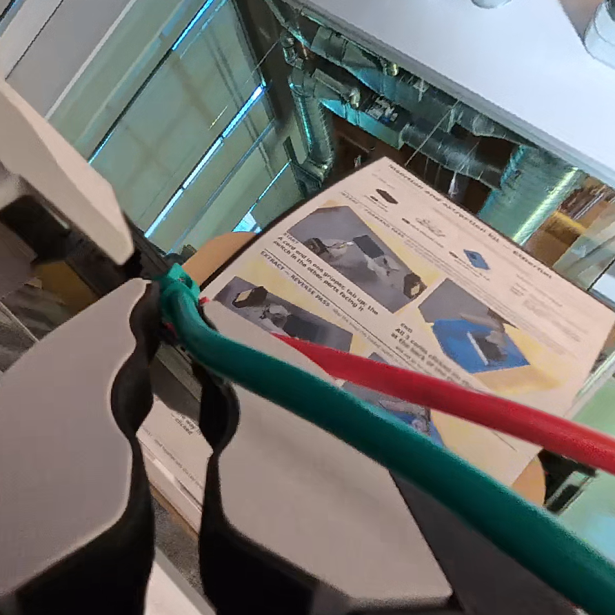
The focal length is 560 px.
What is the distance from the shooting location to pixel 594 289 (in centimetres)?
396.6

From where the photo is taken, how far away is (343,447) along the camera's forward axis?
3.42 inches

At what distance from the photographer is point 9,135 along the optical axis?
0.407ft

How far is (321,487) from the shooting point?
7.9cm

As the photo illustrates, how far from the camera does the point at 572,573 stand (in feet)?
0.20

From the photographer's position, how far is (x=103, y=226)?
13.5 centimetres

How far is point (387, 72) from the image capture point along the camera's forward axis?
3.78 meters
